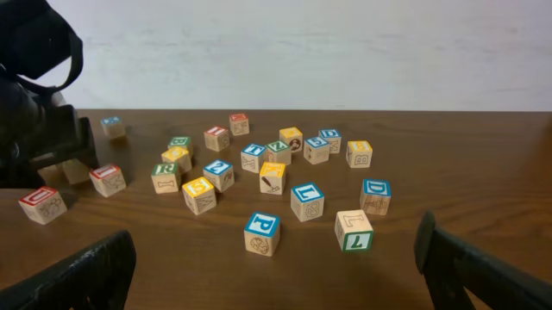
1. Can I get the width of the green-lettered cube located at column 354, row 227, in cm? Tell me briefly.
The real width of the green-lettered cube located at column 354, row 227 is roughly 3.7cm.
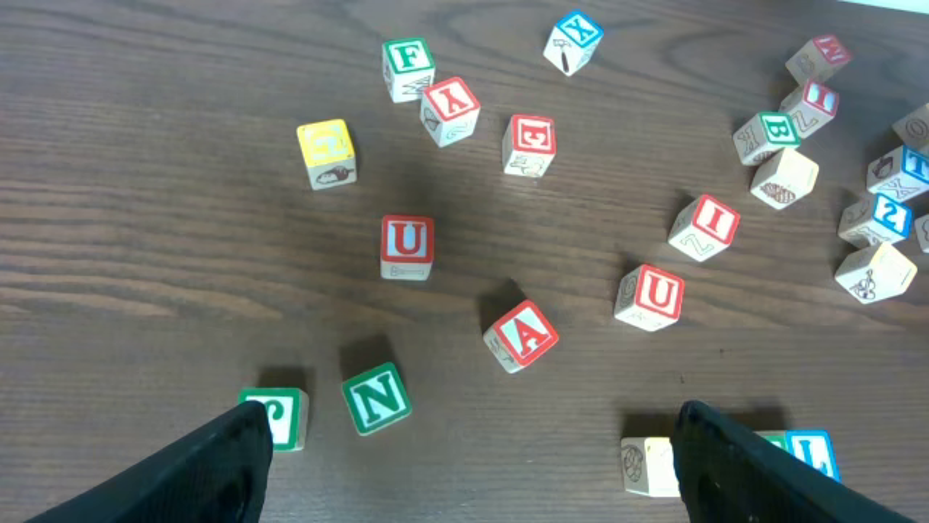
2. Can I get the width of the green-edged block located at column 375, row 392, in cm? Tell me briefly.
The real width of the green-edged block located at column 375, row 392 is roughly 2.8cm.
